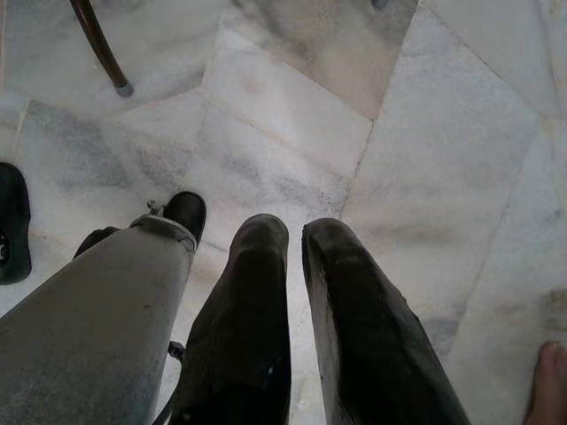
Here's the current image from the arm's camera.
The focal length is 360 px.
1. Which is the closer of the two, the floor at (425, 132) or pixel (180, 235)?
Pixel (180, 235).
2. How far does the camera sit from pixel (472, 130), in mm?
691 mm.
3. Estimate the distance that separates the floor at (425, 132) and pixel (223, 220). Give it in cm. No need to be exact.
42 cm.
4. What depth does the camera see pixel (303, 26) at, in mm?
623 mm.
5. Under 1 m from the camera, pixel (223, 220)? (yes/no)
Yes.
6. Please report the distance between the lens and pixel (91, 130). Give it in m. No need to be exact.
0.60 m.
